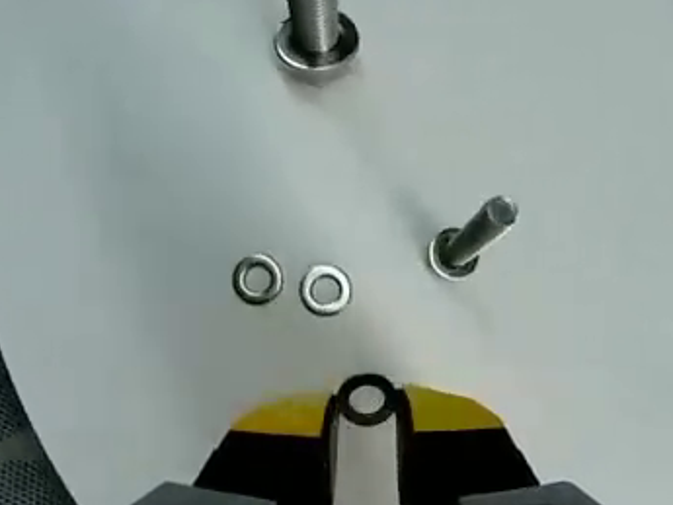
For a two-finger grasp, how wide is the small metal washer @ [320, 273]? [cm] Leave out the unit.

1.8

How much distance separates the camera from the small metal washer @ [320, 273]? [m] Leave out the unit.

0.156

